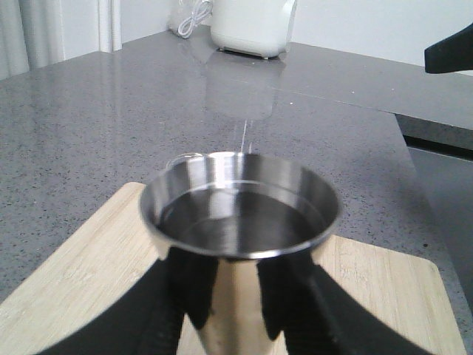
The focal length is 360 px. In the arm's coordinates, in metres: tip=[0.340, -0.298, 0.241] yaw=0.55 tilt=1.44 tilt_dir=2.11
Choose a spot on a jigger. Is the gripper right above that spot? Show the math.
Jigger: at (237, 221)
Where the gripper would land: (235, 266)
Offset right in the image ≈ -0.002 m
Offset up in the image ≈ 0.001 m
Image right, in the arm's axes = (cos(yaw), sin(yaw)) = (cos(0.55), sin(0.55)) = (0.853, 0.523)
Image up, in the arm's axes = (-sin(yaw), cos(yaw)) = (-0.523, 0.853)
Move = offset right × image right + offset up × image up = -0.002 × (0.853, 0.523) + 0.001 × (-0.523, 0.853) = (-0.002, 0.000) m
Goal = tip + move = (0.340, -0.298) + (-0.002, 0.000) = (0.338, -0.298) m
Length of the move = √((-0.002)² + 0.000²) = 0.002 m
Lined up (within 0.02 m)? 0.002 < 0.02, so yes
